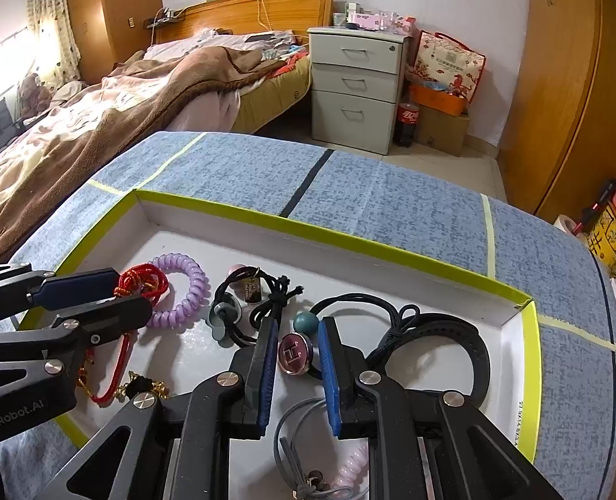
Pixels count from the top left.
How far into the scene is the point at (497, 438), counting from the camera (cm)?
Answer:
4.6 cm
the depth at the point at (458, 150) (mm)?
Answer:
1227 mm
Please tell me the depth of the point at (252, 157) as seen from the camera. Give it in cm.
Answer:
24.6 cm
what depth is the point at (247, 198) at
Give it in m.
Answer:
0.208 m
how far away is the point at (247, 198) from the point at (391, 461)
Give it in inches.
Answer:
7.7 in
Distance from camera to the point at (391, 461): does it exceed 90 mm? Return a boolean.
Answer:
False
